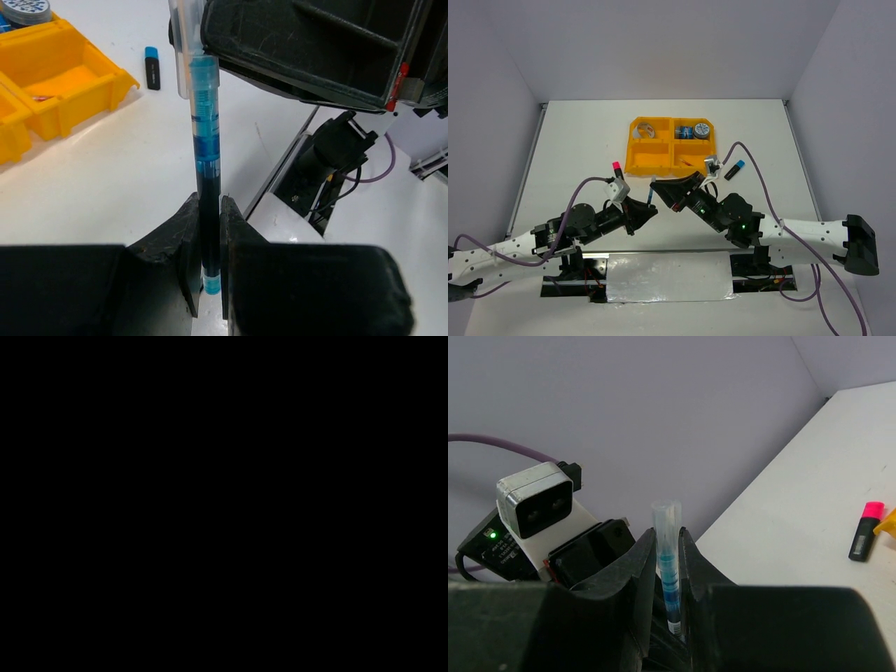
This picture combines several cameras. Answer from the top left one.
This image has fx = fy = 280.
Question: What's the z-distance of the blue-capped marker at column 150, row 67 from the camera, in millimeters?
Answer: 519 millimeters

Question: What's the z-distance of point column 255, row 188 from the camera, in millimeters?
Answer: 478 millimeters

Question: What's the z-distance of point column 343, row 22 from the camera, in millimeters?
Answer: 98 millimeters

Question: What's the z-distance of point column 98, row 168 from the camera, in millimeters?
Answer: 392 millimeters

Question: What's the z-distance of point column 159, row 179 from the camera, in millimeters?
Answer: 419 millimeters

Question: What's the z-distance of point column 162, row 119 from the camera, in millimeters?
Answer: 482 millimeters

